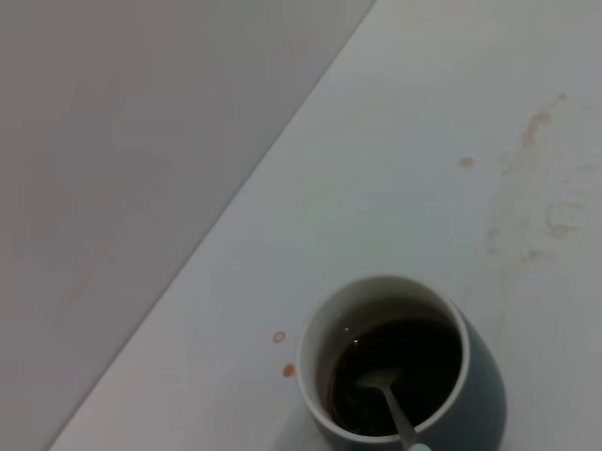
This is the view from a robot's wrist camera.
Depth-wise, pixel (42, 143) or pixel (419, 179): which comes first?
pixel (42, 143)
